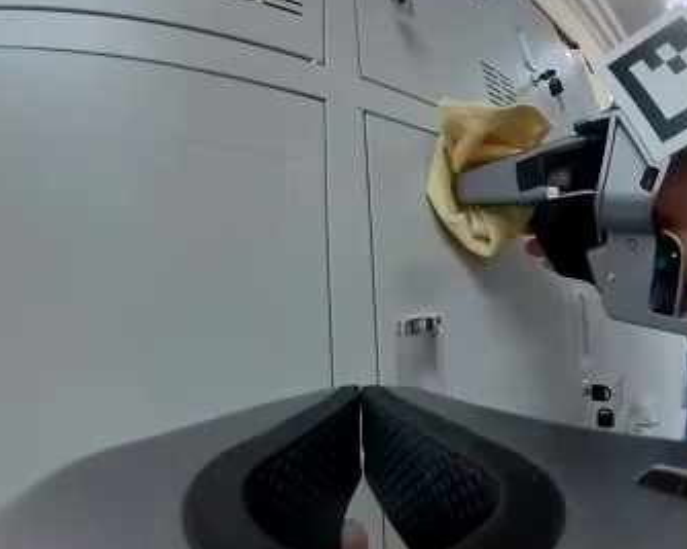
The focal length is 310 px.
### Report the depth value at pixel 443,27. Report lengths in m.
Pixel 443,27 sits about 0.269m away.

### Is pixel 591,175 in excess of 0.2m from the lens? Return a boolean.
false

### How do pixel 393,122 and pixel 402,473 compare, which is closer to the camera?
That's pixel 402,473.

